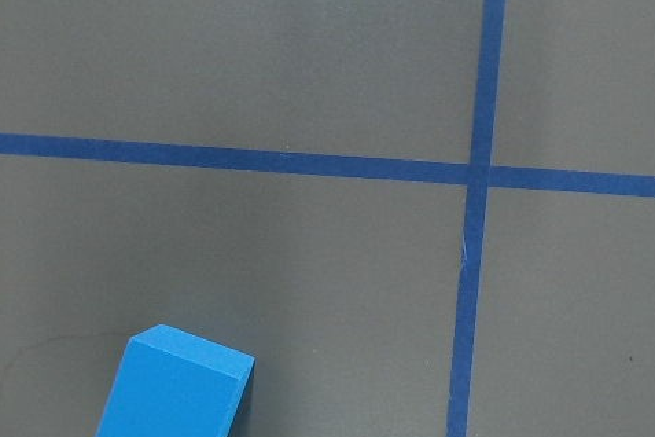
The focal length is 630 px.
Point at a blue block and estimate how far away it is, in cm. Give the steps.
Pixel: (179, 385)
Edge pixels: (116, 379), (231, 420)
Span in the image = sqrt((231 - 116)^2 + (420 - 379)^2) = 122 px
Actual span ≈ 5.2 cm
Distance from the camera = focal length * actual span / span in the image = 630 * 5.2 / 122 = 26.9 cm
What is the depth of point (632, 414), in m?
0.319
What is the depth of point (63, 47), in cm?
31.3
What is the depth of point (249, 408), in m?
0.323
